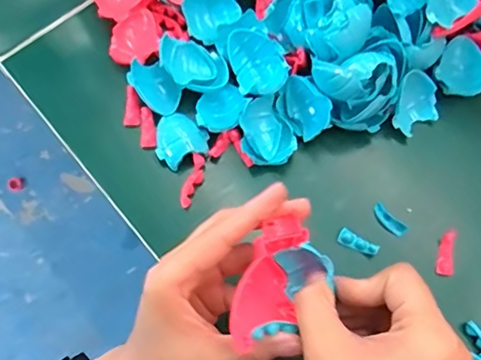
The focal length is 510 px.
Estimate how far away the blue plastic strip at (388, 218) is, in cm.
37.1
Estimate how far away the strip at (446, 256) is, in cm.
36.6
